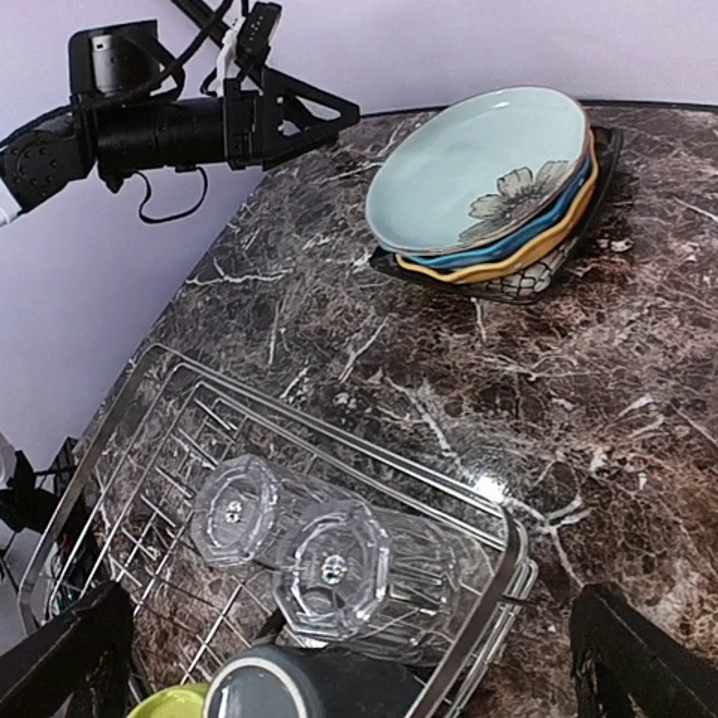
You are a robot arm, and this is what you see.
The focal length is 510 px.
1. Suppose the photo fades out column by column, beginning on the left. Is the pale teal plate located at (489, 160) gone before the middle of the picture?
no
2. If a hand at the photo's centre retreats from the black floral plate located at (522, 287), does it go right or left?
left
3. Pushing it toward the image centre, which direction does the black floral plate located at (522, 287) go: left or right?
left
